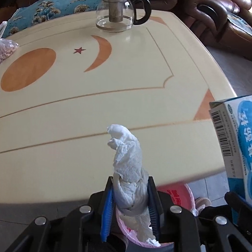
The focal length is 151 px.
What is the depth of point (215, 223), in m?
0.063
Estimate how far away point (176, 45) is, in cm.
41.9
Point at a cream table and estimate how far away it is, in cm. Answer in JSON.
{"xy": [82, 115], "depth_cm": 30.1}
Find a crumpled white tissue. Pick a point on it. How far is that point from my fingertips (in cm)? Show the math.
Where the fingertips would meet: pixel (130, 184), depth ≈ 13.1 cm
Crumpled white tissue: pixel (129, 164), depth ≈ 10.7 cm
Ahead = object depth - fingertip depth = 10.7 - 13.1 = -2.4 cm
Right of the fingertips ≈ -0.1 cm
Down from the fingertips ≈ -2.1 cm
Total distance = √(ahead² + right² + down²) = √((-2.4)² + (-0.1)² + (-2.1)²) = 3.2 cm
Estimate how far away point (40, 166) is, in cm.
25.9
